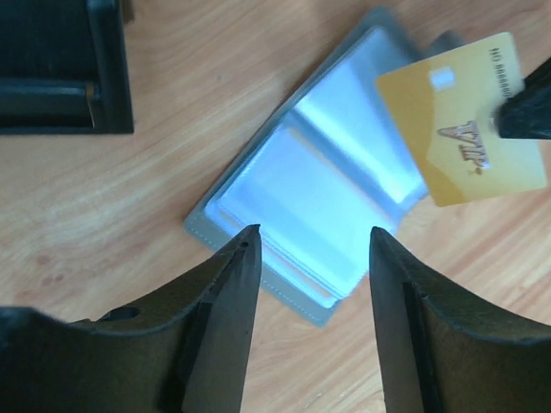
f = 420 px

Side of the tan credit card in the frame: right.
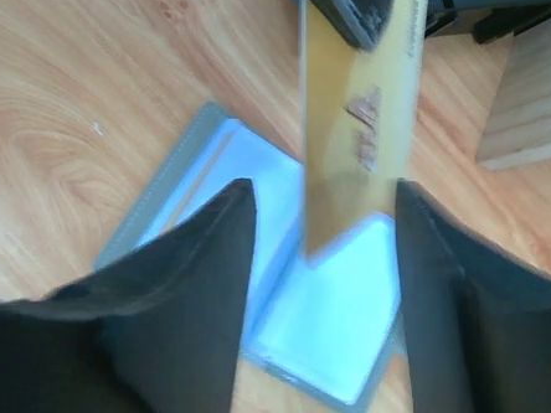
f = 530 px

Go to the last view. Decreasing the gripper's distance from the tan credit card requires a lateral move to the right.
